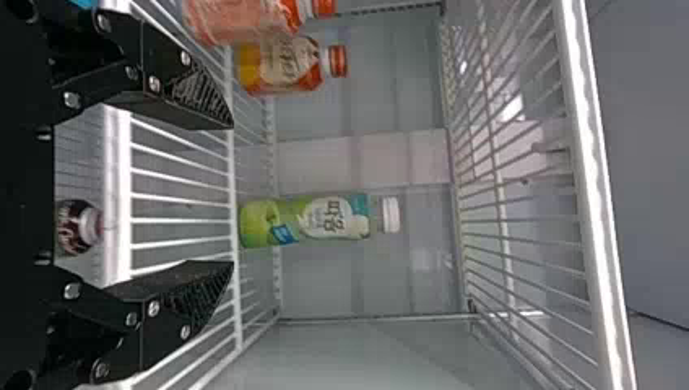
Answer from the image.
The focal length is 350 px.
the orange-capped bottle at (312, 75) camera distance: 41.5 centimeters
spatial distance the orange-capped bottle at (312, 75) to the spot at (629, 312): 49.5 centimeters
3D dist the green white-capped bottle at (259, 225) to the spot at (43, 208): 29.9 centimeters
the spot at (238, 181) camera depth: 55.6 centimeters
more distant: the spot at (629, 83) or the spot at (176, 278): The spot at (629, 83)
